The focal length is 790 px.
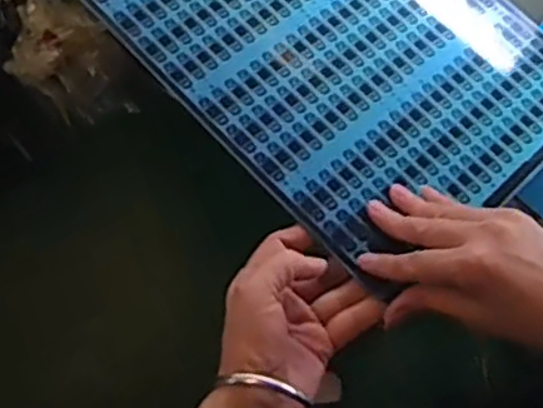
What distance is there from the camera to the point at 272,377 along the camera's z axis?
0.451 m

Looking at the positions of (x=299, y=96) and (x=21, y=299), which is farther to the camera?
(x=21, y=299)

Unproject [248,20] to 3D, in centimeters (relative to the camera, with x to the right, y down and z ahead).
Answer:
(-1.7, -13.7, 57.9)

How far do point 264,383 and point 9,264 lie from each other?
1010 mm

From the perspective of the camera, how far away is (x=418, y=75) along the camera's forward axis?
57.7 centimetres

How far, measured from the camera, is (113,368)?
1428mm

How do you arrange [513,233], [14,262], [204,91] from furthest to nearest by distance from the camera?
1. [14,262]
2. [204,91]
3. [513,233]

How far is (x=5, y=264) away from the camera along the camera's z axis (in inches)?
53.45

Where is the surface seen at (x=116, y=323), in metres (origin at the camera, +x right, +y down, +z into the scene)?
(-0.276, 0.210, 1.437)

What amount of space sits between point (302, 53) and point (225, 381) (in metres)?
0.244

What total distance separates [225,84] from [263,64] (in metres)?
0.033

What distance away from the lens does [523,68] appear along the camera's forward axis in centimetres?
59.1

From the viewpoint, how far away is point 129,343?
4.729 feet

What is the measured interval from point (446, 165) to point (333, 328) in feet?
0.463

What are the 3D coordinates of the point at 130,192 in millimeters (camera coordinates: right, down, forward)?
(-253, -23, 1425)

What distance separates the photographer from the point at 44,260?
4.547 ft

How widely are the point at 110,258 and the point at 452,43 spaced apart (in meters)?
0.965

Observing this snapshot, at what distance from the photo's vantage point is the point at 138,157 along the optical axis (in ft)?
4.639

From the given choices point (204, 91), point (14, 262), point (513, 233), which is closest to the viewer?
point (513, 233)

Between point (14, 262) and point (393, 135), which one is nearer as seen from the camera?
point (393, 135)

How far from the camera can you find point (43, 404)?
1.383 m

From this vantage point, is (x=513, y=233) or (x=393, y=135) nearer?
(x=513, y=233)

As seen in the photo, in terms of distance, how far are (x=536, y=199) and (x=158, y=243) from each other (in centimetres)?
83.1
